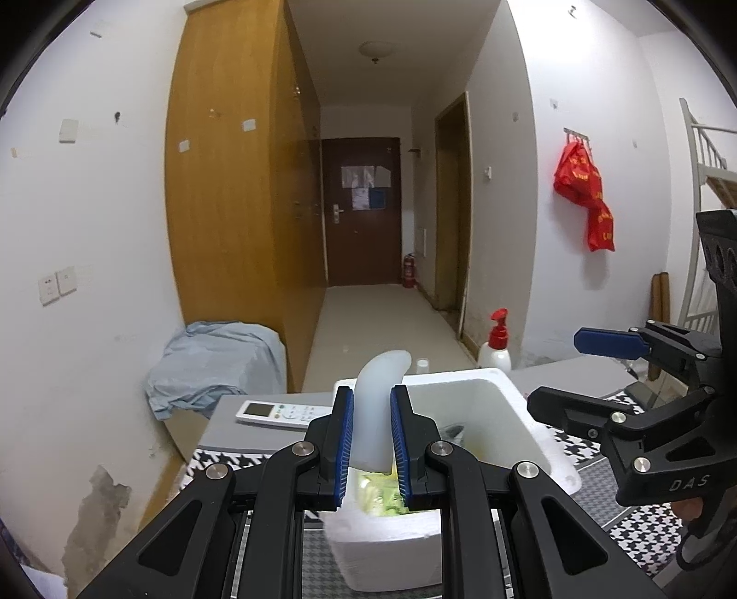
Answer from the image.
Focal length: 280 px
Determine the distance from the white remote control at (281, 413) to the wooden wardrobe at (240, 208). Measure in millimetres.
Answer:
I'd say 1062 millimetres.
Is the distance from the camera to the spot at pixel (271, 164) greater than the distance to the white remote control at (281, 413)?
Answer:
yes
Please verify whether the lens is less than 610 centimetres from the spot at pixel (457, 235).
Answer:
yes
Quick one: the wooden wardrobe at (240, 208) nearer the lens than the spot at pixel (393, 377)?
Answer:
no
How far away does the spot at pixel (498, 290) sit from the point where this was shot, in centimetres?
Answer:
It's about 163.8 centimetres away.
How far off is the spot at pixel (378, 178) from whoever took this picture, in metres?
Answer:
Estimated at 3.383 metres.
